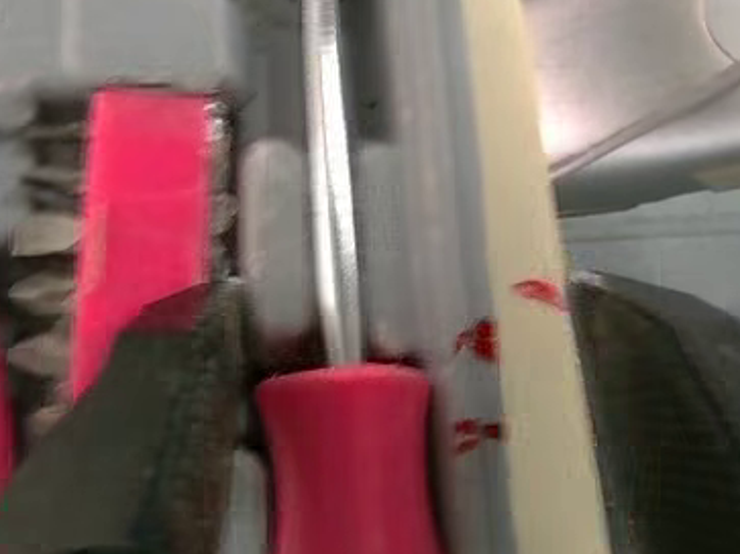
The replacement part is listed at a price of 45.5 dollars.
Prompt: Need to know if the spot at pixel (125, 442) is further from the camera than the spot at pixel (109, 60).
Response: Nope

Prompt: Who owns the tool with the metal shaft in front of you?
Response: I can't tell who owns it from the photo.

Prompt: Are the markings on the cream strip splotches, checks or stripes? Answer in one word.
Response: Splotches

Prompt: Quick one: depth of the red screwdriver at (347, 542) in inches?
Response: 3.7

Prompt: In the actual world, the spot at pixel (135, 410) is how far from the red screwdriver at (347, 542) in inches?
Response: 1.2

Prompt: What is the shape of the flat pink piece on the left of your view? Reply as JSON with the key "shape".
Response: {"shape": "rectangle"}

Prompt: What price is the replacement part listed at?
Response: 45.5 dollars

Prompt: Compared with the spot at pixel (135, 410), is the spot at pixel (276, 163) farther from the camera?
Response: Yep

